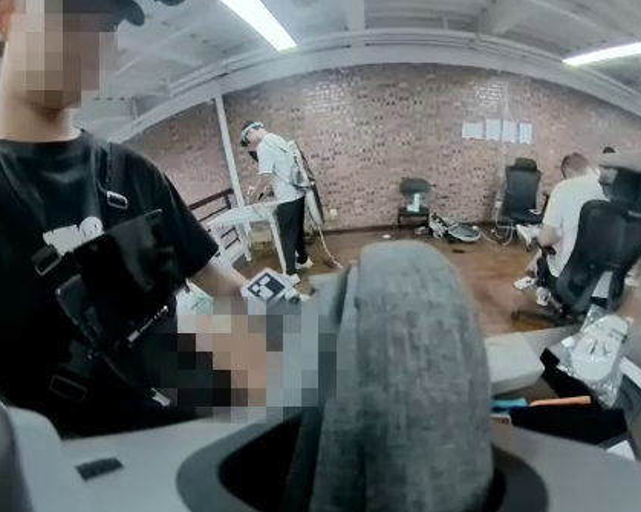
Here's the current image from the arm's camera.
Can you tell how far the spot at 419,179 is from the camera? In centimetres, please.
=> The camera is 298.8cm from the spot at 419,179.
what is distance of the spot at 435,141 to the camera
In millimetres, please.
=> Approximately 2821mm.
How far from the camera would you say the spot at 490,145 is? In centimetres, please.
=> I'd estimate 264.1cm.
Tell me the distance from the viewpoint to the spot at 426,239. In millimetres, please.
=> Approximately 2944mm.
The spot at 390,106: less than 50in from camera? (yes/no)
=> no
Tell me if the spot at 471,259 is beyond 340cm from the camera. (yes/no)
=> no
